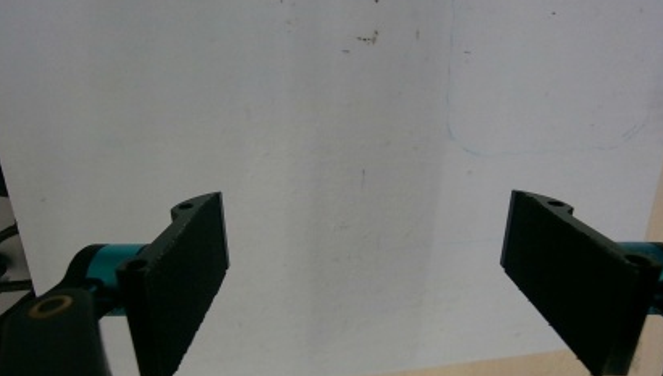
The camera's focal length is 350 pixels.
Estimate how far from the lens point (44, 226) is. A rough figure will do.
23 centimeters.

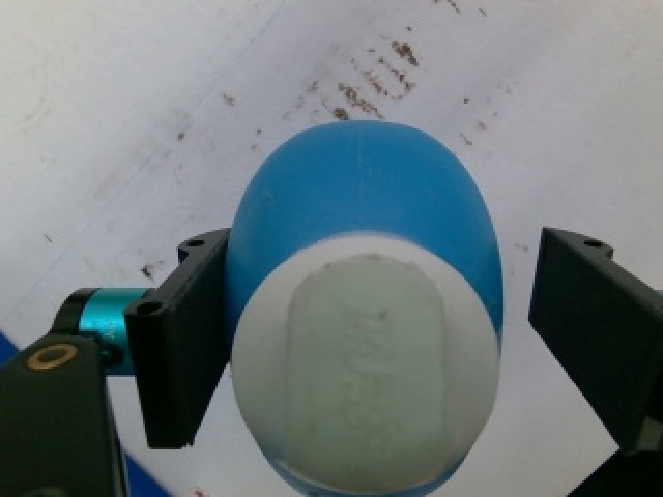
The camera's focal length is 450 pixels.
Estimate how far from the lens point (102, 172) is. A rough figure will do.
25 centimeters.

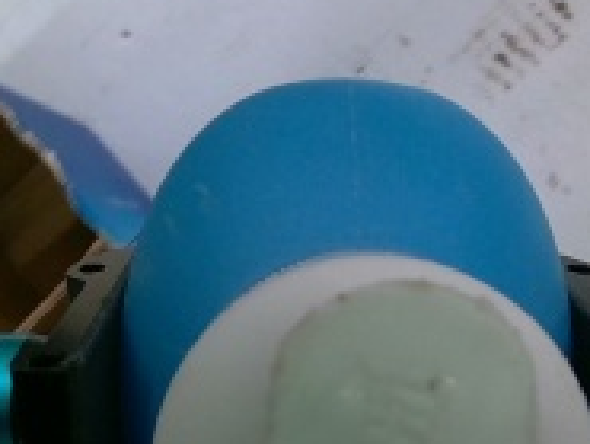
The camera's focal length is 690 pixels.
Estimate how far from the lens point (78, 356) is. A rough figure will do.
8 centimeters.

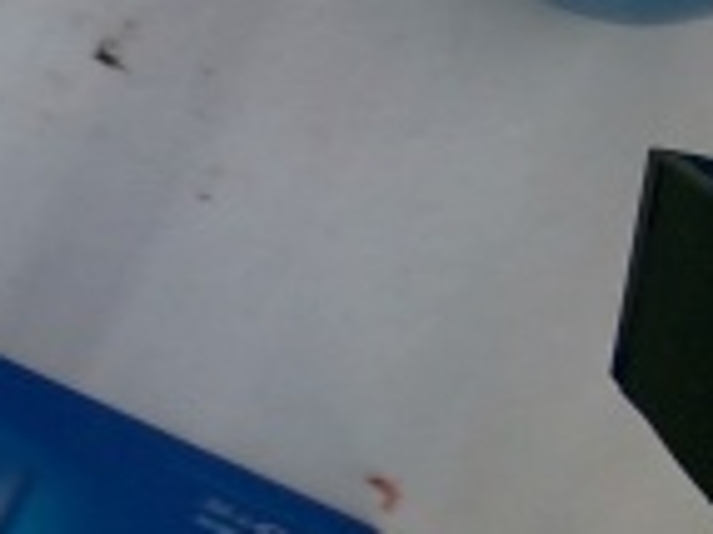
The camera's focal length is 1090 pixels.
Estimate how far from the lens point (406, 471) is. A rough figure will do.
30 centimeters.

